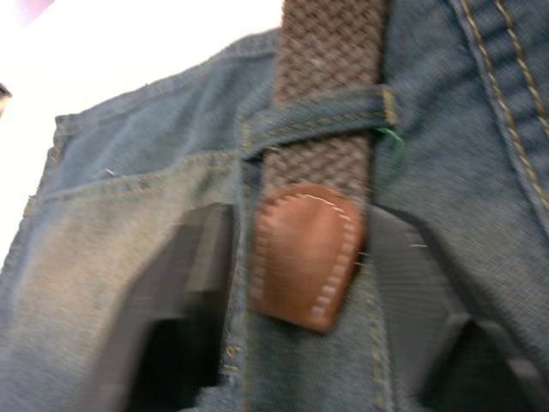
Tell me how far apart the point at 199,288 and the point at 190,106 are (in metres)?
0.129

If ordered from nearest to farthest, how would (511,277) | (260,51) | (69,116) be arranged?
(511,277), (260,51), (69,116)

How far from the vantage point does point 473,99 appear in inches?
3.71

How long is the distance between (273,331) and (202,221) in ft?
0.140

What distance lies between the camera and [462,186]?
0.089 m

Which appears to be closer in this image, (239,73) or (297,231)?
(297,231)

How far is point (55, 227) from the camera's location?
0.198m

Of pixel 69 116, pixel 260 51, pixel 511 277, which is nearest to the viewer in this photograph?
pixel 511 277

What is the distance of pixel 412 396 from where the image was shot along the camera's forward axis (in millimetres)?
69

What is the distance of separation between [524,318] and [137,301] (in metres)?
0.083

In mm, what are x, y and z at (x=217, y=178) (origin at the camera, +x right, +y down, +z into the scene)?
(-22, -11, 131)

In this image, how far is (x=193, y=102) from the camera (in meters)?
0.168

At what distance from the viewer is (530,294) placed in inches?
3.00

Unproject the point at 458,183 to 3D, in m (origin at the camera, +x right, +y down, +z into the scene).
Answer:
(0.049, -0.006, 0.089)

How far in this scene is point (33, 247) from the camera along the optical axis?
0.684 feet

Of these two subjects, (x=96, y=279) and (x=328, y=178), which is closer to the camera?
(x=328, y=178)

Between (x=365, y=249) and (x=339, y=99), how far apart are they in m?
0.045

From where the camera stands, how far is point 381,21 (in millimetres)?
105

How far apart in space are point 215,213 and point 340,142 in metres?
0.045

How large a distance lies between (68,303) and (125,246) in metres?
0.047

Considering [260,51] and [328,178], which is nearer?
[328,178]

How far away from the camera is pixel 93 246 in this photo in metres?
0.166

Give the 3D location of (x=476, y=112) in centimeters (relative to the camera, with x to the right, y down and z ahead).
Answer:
(5.6, -2.6, 9.4)
